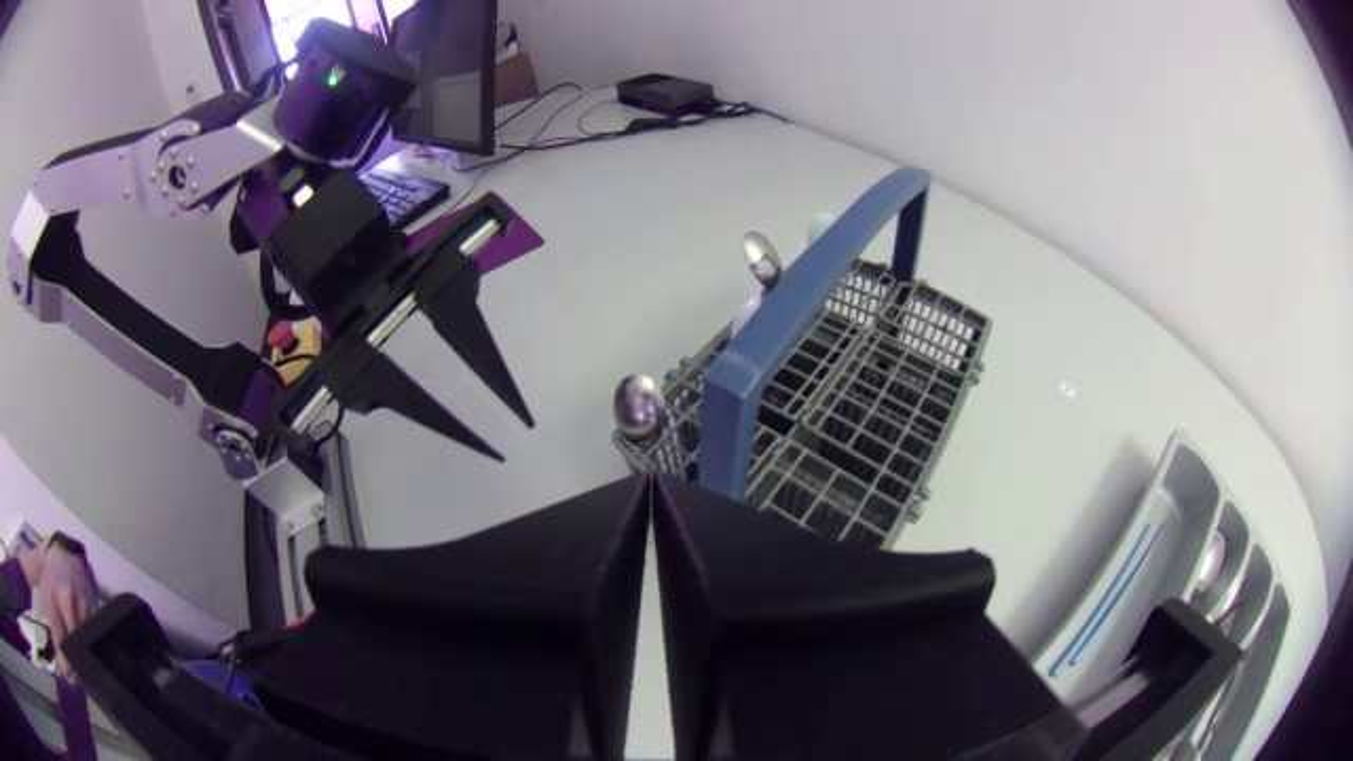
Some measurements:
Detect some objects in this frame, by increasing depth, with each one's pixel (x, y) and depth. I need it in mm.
1. metal spoon: [762, 258]; 302 mm
2. black computer monitor: [451, 45]; 741 mm
3. black keyboard: [404, 197]; 817 mm
4. brown cardboard box: [514, 79]; 1854 mm

